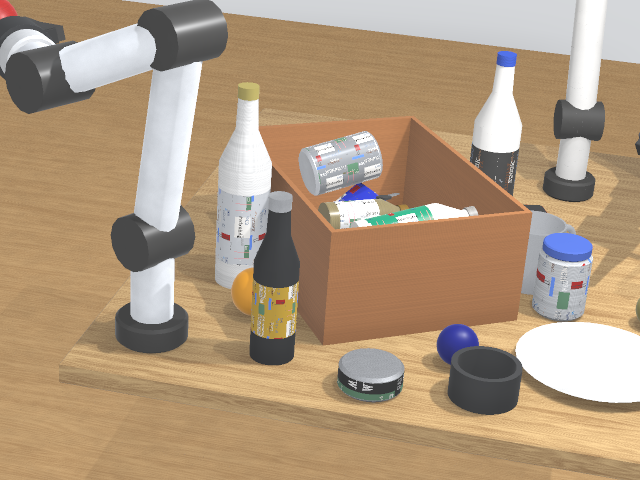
The surface at [562, 193] is more remote from the camera than the can at [370, 375] by 0.65 m.
Measured in 3D, the distance from the surface at [342, 317] to the ball at [455, 340] is 0.16 m.
Depth comparison of the ball at [455, 340] and the surface at [203, 263]: the farther is the surface at [203, 263].
Measured point to point, the can at [370, 375] and the surface at [297, 237] are 0.27 m apart.
From the lens, the bottle at [242, 191] is about 1.89 m away.
